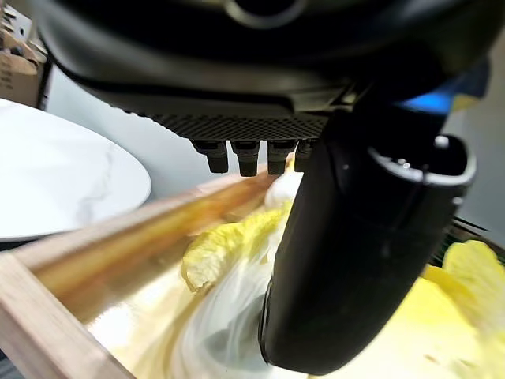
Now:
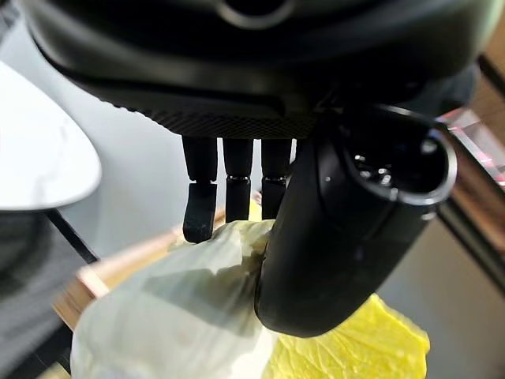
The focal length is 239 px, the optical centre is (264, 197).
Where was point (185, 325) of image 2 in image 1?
out of view
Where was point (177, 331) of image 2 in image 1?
out of view
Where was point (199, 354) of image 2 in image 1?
out of view
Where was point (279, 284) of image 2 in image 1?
on the gripper
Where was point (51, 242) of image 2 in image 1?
hidden
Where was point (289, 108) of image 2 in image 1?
on the gripper
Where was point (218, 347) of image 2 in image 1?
out of view
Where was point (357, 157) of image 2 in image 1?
moved
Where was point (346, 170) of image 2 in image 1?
on the gripper
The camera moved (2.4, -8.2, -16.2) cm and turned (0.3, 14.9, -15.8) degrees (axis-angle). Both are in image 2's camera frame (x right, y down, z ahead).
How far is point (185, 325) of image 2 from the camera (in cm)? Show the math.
Same point in image 1: out of view, so can't triangulate
Depth ~ 9.4 cm
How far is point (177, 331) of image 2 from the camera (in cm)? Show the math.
Same point in image 1: out of view, so can't triangulate
Depth ~ 9.3 cm
